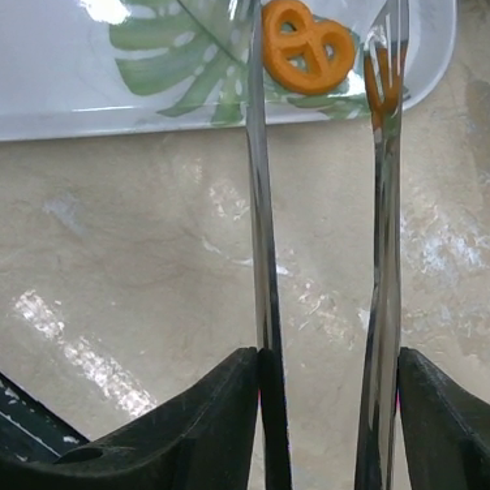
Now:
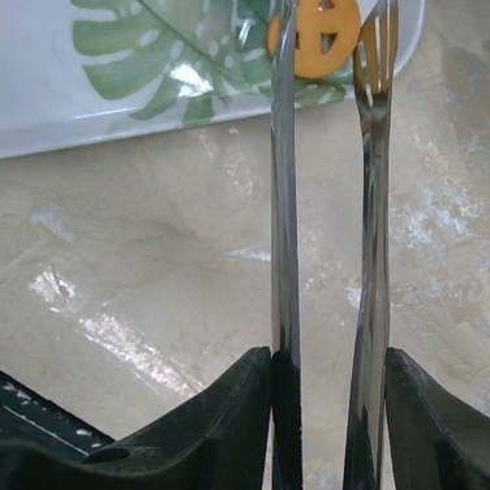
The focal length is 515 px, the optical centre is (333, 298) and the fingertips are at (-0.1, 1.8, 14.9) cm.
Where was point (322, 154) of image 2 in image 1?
[345, 171]
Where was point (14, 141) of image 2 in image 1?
[38, 125]
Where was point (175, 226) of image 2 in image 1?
[190, 229]
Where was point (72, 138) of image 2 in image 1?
[97, 128]
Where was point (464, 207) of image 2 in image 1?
[479, 237]
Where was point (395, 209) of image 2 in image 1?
[411, 232]
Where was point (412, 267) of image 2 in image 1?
[424, 293]
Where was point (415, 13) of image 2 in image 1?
[442, 44]
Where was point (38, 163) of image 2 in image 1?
[57, 152]
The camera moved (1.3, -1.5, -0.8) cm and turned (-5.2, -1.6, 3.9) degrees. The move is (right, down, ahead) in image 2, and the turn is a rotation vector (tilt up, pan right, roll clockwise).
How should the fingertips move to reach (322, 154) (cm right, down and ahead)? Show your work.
Same point in image 1: (345, 171)
Lens distortion: small
With the camera's turn undone = (345, 171) rotated by (5.2, 1.6, -3.9) degrees = (349, 119)
Shift in y = 119 − 154 = -35 px
Pixels from centre = 119 − 298 = -179 px
Depth = (focal length × move down − pixels from centre × move ahead) / shift = (515 × (-1.5) − (-179) × (-0.8)) / (-35) = (-772.5 − 143.2) / (-35) = -915.7 / (-35) = 26.2 cm
Right of the camera = (x − centre x) × depth / focal length = (322 − 333) × 26.2 / 515 = -0.6 cm
Down from the camera = (y − centre y) × depth / focal length = (154 − 298) × 26.2 / 515 = -7.3 cm
From the fingertips = (right, down, depth) − fingertips = (-0.6, -7.3, 26.2) − (-0.1, 1.8, 14.9) = (-0.5, -9.1, 11.3) cm
Between the fingers? no
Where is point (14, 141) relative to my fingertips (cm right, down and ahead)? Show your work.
Same point in image 1: (38, 125)
Lens distortion: small
With the camera's turn undone = (38, 125) rotated by (5.2, 1.6, -3.9) degrees = (35, 95)
Shift in y = 95 − 141 = -46 px
Pixels from centre = 95 − 298 = -203 px
Depth = (focal length × move down − pixels from centre × move ahead) / shift = (515 × (-1.5) − (-203) × (-0.8)) / (-46) = (-772.5 − 162.4) / (-46) = -934.9 / (-46) = 20.3 cm
Right of the camera ≈ -12.8 cm
Down from the camera ≈ -6.3 cm
From the fingertips = (right, down, depth) − fingertips = (-12.8, -6.3, 20.3) − (-0.1, 1.8, 14.9) = (-12.7, -8.1, 5.4) cm
Between the fingers? no
